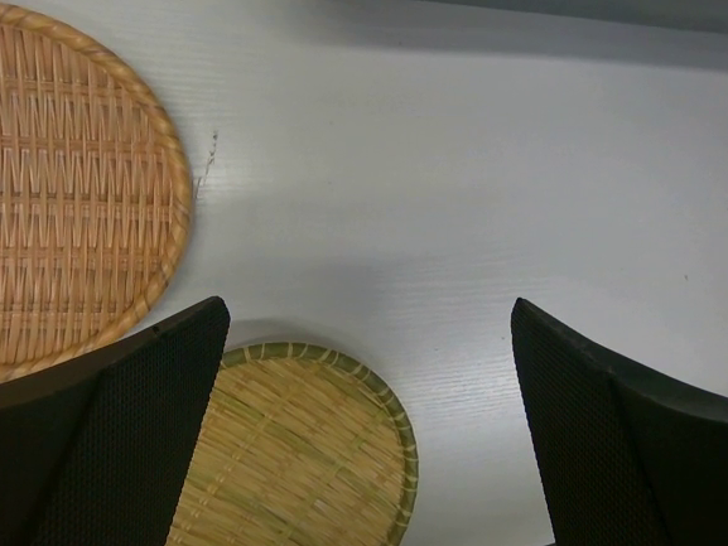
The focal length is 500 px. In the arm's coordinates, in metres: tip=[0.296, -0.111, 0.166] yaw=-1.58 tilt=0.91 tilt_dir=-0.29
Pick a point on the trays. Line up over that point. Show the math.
Trays: at (58, 184)
Going straight down, the gripper lands at: (287, 274)
Offset right in the picture: about -0.116 m
Offset up in the picture: about 0.047 m
Picture right, in the arm's axes = (cos(yaw), sin(yaw)) = (cos(-1.58), sin(-1.58)) = (-0.009, -1.000)
Picture up, in the arm's axes = (-sin(yaw), cos(yaw)) = (1.000, -0.009)
Move = offset right * picture right + offset up * picture up = -0.116 * (-0.009, -1.000) + 0.047 * (1.000, -0.009) = (0.048, 0.116) m
Goal = tip + move = (0.296, -0.111) + (0.048, 0.116) = (0.344, 0.005) m
Length of the move = sqrt(0.048^2 + 0.116^2) = 0.126 m
Lined up before moving (within 0.02 m)? 0.126 >= 0.02, so no
